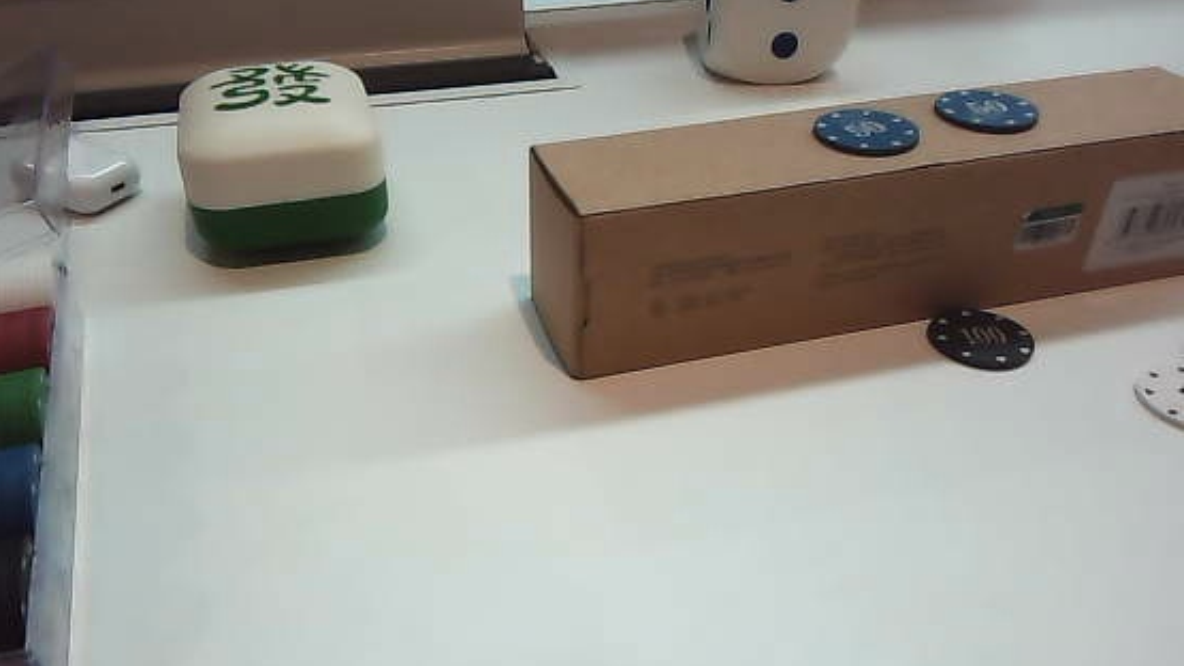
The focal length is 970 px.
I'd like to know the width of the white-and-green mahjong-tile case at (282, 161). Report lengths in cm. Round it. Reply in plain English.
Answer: Side to side, the width of the white-and-green mahjong-tile case at (282, 161) is about 8 centimetres.
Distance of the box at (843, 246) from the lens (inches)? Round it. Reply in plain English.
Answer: Relative to the camera, the box at (843, 246) sits at a depth of 14 inches.
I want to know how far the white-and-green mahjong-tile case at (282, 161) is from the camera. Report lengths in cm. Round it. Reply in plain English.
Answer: The white-and-green mahjong-tile case at (282, 161) appears at a camera distance of 41 centimetres.
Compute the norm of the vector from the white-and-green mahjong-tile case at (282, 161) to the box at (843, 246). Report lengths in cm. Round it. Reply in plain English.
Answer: A straight line from the white-and-green mahjong-tile case at (282, 161) to the box at (843, 246) would be 23 centimetres long.
